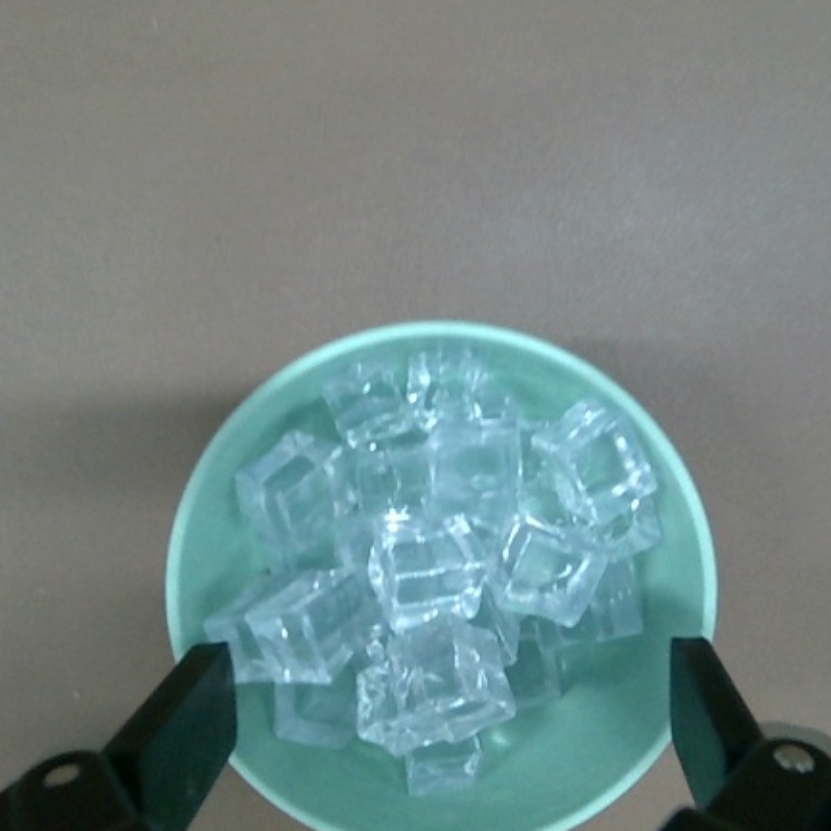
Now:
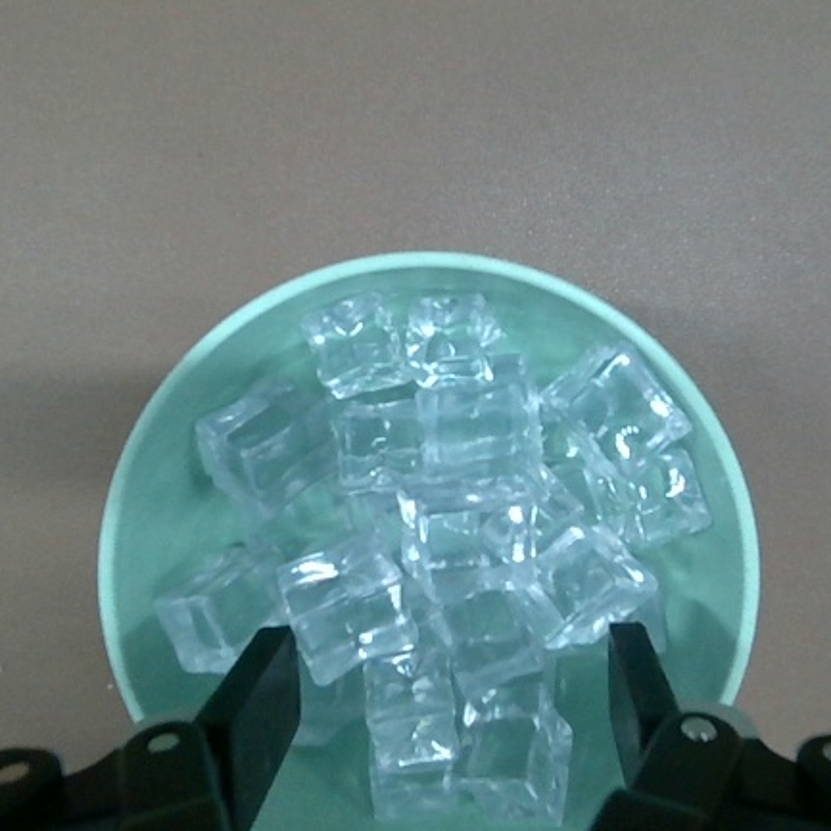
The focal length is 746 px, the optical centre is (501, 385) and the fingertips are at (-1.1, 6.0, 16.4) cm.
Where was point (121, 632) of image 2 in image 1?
[185, 642]
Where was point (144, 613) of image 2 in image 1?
[204, 627]
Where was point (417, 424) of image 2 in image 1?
[422, 467]
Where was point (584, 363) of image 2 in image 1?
[561, 412]
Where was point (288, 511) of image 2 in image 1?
[317, 543]
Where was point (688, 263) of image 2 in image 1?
[650, 300]
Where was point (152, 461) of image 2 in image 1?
[207, 502]
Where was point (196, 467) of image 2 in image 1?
[239, 509]
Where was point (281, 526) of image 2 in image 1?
[310, 556]
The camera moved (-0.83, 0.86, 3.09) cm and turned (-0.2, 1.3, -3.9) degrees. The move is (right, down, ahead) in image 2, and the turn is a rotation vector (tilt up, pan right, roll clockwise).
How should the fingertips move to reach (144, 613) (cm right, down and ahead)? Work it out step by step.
Same point in image 1: (204, 627)
Lens distortion: small
With the camera's turn undone = (204, 627) rotated by (0.2, -1.3, 3.9) degrees = (169, 605)
Disparity in x = 169 - 144 = 25 px
Pixels from centre = 169 - 501 = -332 px
Depth = (focal length * move right - pixels from centre * move ahead) / disparity = (746 * (-0.83) - (-332) * 3.09) / 25 = (-619.18 - (-1025.88)) / 25 = 406.7 / 25 = 16.3 cm
Right of the camera = (x - centre x) * depth / focal length = (144 - 501) * 16.3 / 746 = -7.8 cm
Down from the camera = (y - centre y) * depth / focal length = (613 - 385) * 16.3 / 746 = 5.0 cm
From the fingertips = (right, down, depth) - fingertips = (-7.8, 5.0, 16.3) - (-1.1, 6.0, 16.4) = (-6.7, -1.0, -0.1) cm
Between the fingers? no
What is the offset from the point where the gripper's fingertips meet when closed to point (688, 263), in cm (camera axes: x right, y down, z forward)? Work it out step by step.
Same point in image 1: (650, 300)
Lens distortion: small
With the camera's turn undone = (650, 300) rotated by (0.2, -1.3, 3.9) degrees = (638, 307)
Disparity in x = 638 - 688 = -50 px
Pixels from centre = 638 - 501 = 137 px
Depth = (focal length * move right - pixels from centre * move ahead) / disparity = (746 * (-0.83) - 137 * 3.09) / (-50) = (-619.18 - 423.33) / (-50) = -1042.51 / (-50) = 20.9 cm
Right of the camera = (x - centre x) * depth / focal length = (688 - 501) * 20.9 / 746 = 5.2 cm
Down from the camera = (y - centre y) * depth / focal length = (263 - 385) * 20.9 / 746 = -3.4 cm
From the fingertips = (right, down, depth) - fingertips = (5.2, -3.4, 20.9) - (-1.1, 6.0, 16.4) = (6.3, -9.4, 4.5) cm
Between the fingers? no
